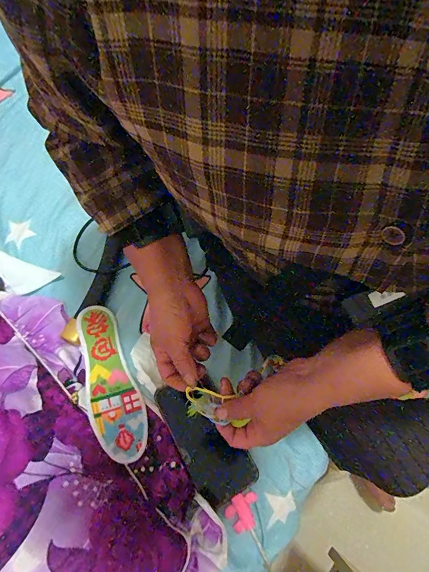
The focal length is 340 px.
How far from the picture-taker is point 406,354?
0.26 metres

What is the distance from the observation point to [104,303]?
1.663 ft

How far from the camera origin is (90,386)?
44.8 cm

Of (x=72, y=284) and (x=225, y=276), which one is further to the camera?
(x=72, y=284)

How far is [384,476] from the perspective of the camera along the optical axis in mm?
389

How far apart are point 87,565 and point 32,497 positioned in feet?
0.27

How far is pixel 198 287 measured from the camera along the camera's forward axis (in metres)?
0.35

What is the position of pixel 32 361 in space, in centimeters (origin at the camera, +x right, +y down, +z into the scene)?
(-24.3, 10.2, 44.9)

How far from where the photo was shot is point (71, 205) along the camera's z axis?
58.4 cm

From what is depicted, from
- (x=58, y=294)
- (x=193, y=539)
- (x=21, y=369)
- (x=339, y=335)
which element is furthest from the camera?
(x=58, y=294)

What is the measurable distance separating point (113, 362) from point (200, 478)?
188mm

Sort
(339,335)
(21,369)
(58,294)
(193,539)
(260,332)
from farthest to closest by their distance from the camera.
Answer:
(58,294)
(21,369)
(193,539)
(260,332)
(339,335)

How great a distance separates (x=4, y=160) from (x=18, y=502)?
0.57m

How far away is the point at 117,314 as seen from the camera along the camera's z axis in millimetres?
502

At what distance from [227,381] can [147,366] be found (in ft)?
0.52

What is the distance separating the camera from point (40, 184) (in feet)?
1.98

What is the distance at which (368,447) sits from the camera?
39.7 cm

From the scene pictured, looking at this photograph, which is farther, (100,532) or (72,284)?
(72,284)

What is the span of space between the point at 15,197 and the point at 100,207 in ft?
1.23

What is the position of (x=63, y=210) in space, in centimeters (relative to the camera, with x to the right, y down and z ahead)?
(-26.2, -13.2, 58.2)

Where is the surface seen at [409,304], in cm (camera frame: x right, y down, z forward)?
(14.6, 1.4, 25.2)

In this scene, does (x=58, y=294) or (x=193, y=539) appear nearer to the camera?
(x=193, y=539)

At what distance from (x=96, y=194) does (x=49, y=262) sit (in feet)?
0.91
